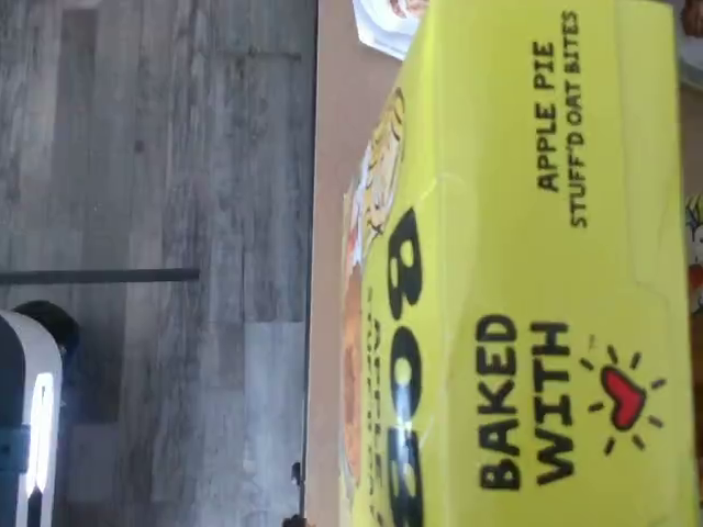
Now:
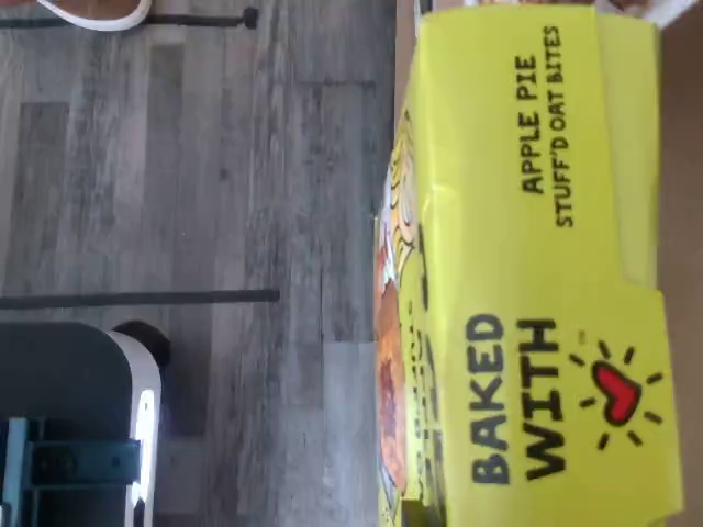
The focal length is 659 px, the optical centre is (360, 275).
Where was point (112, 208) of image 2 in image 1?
[18, 180]
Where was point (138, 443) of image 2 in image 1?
[31, 429]
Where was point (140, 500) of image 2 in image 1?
[36, 489]
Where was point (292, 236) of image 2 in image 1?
[213, 213]
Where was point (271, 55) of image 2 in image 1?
[192, 22]
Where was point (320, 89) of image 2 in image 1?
[243, 60]
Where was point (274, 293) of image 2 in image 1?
[193, 272]
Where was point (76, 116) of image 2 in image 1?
out of view
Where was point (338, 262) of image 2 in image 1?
[261, 241]
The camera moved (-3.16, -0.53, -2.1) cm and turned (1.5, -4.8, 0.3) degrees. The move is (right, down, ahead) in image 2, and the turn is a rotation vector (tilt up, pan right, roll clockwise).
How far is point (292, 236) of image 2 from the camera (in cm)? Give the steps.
Match in image 1: (213, 213)
Lens distortion: small
Without the rotation = (213, 213) rotated by (-1.5, 4.8, -0.3) degrees = (270, 232)
Parallax in x = 270 − 292 = -22 px
Pixels from centre = 270 − 360 = -90 px
Depth = (focal length × move right − pixels from centre × move ahead) ÷ parallax = (659 × (-3.16) − (-90) × (-2.1)) ÷ (-22) = (-2082.44 − 189) ÷ (-22) = -2271.44 ÷ (-22) = 103.2 cm
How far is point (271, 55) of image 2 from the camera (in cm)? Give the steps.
Match in image 1: (192, 22)
Lens distortion: small
Without the rotation = (192, 22) rotated by (-1.5, 4.8, -0.3) degrees = (250, 47)
Parallax in x = 250 − 271 = -21 px
Pixels from centre = 250 − 360 = -110 px
Depth = (focal length × move right − pixels from centre × move ahead) ÷ parallax = (659 × (-3.16) − (-110) × (-2.1)) ÷ (-21) = (-2082.44 − 231) ÷ (-21) = -2313.44 ÷ (-21) = 110.2 cm
